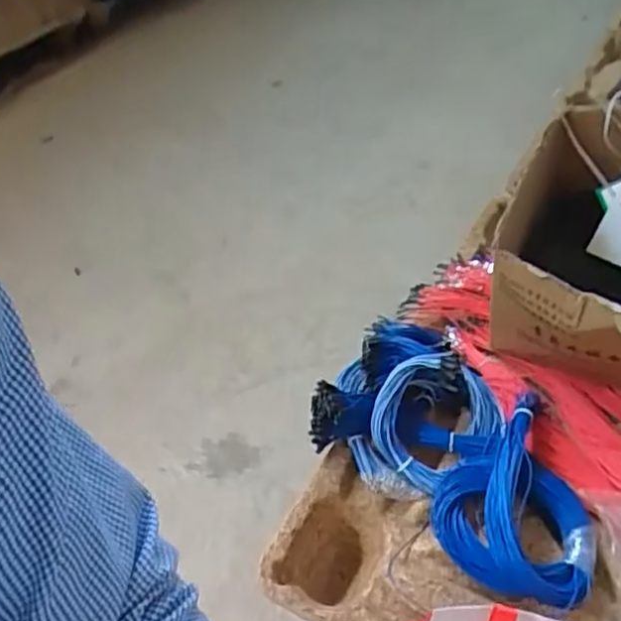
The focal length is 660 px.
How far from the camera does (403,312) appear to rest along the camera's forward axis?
1301 mm

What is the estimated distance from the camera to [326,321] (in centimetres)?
137.0

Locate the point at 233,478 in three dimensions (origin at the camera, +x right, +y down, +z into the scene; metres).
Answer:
(-0.140, 0.307, 1.205)

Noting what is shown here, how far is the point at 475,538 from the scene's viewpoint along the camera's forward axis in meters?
0.950

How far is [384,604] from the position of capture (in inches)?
36.79

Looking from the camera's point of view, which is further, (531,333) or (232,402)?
(232,402)

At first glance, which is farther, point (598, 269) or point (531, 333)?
point (598, 269)

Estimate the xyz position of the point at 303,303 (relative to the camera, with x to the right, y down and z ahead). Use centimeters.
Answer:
(-1.6, -1.6, 139.0)

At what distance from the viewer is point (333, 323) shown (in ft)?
4.503

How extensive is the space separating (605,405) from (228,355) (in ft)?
2.452

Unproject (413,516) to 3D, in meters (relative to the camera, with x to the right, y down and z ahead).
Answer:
(0.158, 0.316, 1.014)

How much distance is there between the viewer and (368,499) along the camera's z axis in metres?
1.035

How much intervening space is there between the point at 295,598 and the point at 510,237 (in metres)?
0.776

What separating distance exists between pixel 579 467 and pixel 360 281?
0.575 metres

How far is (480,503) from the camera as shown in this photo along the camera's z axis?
38.92 inches

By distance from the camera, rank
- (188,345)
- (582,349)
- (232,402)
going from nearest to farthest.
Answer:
(582,349)
(232,402)
(188,345)

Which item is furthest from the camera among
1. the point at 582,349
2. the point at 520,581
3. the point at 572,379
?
the point at 572,379

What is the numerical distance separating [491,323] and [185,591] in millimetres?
987

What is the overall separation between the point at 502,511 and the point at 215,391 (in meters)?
0.618

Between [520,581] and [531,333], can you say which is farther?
[531,333]

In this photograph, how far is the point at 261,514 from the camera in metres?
1.144

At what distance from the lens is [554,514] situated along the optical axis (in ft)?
3.203

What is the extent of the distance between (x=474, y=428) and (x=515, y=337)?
0.173m
